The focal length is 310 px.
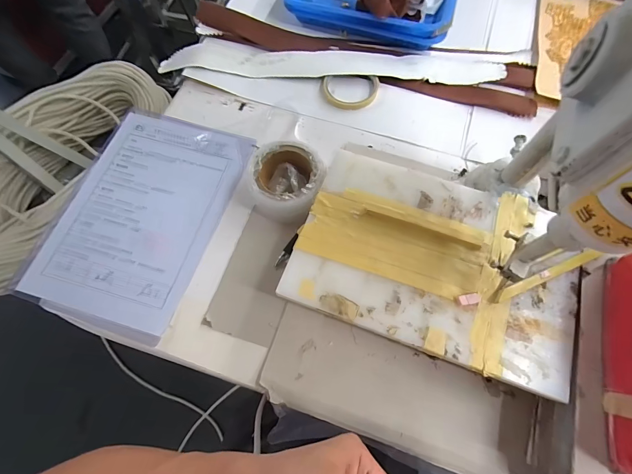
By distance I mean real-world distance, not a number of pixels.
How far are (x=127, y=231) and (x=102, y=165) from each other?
0.12 m

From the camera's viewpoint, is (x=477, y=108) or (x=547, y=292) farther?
(x=477, y=108)

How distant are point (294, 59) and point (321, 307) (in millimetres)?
416

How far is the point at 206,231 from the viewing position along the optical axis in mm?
429

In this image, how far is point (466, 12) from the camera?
0.56 metres

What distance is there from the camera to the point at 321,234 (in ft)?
1.17

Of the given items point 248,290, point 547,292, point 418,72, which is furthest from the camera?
point 418,72

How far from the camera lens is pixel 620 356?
0.28 metres

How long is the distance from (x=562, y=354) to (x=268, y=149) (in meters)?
0.40

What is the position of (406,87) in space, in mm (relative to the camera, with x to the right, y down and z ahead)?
(145, -238, 501)

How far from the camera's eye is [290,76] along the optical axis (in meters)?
0.52

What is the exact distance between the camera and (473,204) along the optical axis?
0.36 m

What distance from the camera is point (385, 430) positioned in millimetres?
335

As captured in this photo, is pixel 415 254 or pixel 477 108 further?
pixel 477 108

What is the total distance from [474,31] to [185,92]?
502 millimetres

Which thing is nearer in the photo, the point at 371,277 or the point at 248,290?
the point at 371,277

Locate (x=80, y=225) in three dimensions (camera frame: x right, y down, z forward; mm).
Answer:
(-321, -16, 432)

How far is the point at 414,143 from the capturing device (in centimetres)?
47.3

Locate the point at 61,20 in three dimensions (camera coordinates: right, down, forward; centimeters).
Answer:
(-83.3, -71.1, 105.4)

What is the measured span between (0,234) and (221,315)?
649 millimetres

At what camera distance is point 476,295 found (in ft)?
1.05

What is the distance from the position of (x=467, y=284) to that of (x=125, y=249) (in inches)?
16.75

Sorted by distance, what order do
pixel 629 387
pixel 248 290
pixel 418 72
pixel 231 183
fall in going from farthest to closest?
pixel 418 72
pixel 231 183
pixel 248 290
pixel 629 387
